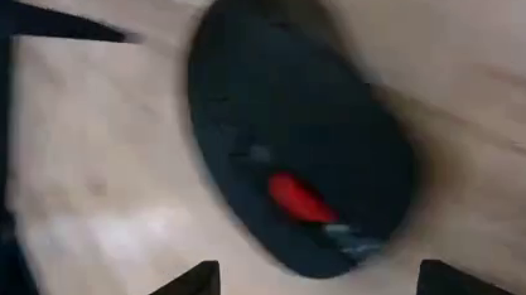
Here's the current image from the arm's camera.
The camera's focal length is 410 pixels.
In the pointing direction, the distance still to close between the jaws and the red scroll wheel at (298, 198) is 1.3 cm.
